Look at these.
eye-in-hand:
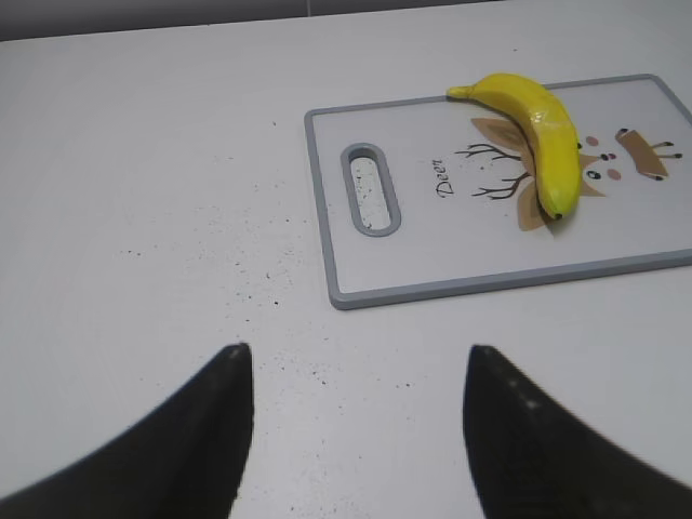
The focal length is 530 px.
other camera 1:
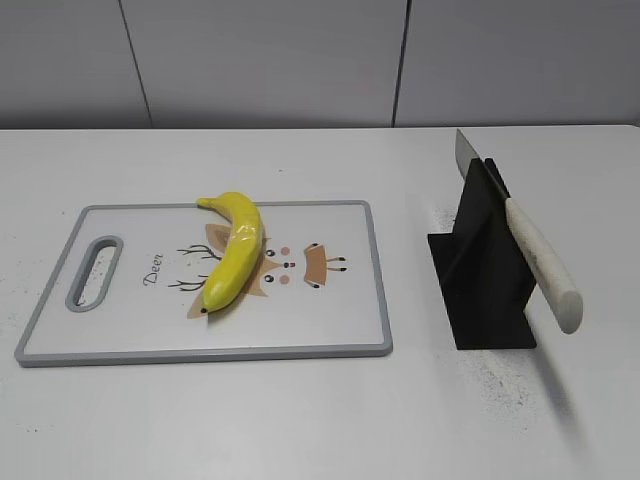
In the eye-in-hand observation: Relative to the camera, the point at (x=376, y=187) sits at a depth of 446 mm.
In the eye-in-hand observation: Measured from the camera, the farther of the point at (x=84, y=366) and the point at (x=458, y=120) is the point at (x=458, y=120).
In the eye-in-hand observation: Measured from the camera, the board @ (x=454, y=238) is 407 mm away.
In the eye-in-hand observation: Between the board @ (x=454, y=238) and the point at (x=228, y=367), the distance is 322 mm.
